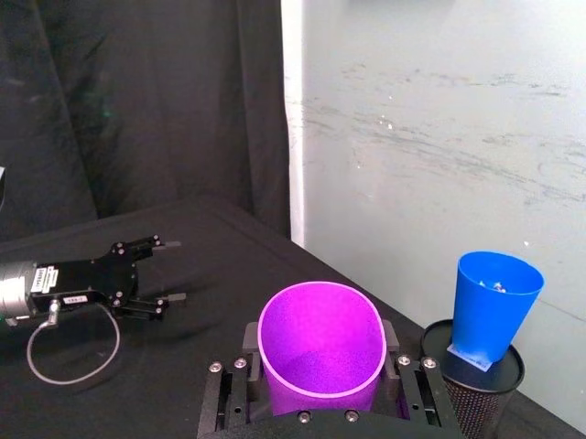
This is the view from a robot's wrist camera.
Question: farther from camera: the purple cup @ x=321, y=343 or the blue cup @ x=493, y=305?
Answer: The blue cup.

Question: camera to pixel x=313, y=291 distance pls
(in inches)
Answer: 6.5 inches.

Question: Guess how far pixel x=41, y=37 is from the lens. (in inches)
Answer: 25.3 inches.

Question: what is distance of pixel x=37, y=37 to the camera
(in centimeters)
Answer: 64.1 centimeters.

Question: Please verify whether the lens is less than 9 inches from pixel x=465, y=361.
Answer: No.

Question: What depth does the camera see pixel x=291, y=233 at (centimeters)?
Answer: 119.0 centimeters.

